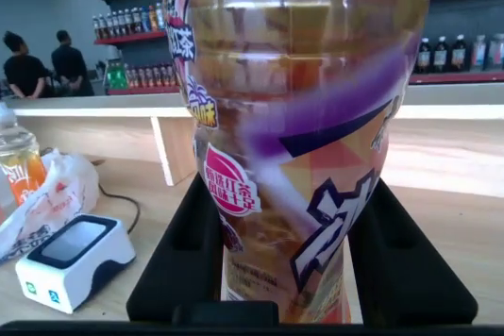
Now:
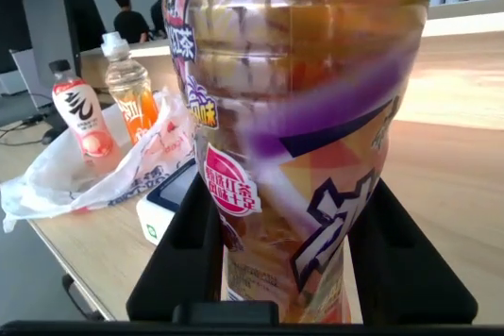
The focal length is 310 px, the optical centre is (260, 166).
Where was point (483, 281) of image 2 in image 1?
hidden
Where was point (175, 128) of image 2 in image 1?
[64, 188]
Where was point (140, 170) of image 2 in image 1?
[24, 230]
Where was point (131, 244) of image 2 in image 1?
[9, 303]
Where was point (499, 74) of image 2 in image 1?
hidden
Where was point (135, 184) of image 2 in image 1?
[18, 245]
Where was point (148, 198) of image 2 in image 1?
[30, 258]
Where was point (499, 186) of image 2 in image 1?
hidden
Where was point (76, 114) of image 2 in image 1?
out of view
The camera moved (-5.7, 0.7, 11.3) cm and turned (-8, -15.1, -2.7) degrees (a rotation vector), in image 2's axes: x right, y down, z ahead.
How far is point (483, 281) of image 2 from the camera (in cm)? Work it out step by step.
In image 1: hidden, so can't triangulate
Depth ≈ 26.3 cm
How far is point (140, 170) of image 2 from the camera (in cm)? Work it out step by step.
In image 1: (24, 230)
Lens distortion: small
With the camera's turn undone = (24, 230) rotated by (8, 15.1, 2.7) degrees = (135, 172)
Parallax in x = 135 - 140 = -5 px, too small to triangulate
Depth ≈ 50.3 cm
